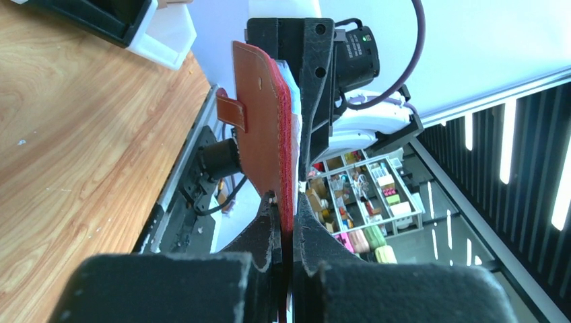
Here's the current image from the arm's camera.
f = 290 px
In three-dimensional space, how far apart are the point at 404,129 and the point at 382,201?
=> 13.4 feet
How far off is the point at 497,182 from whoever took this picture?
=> 12.0 feet
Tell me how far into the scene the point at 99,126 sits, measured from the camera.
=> 1.0 feet
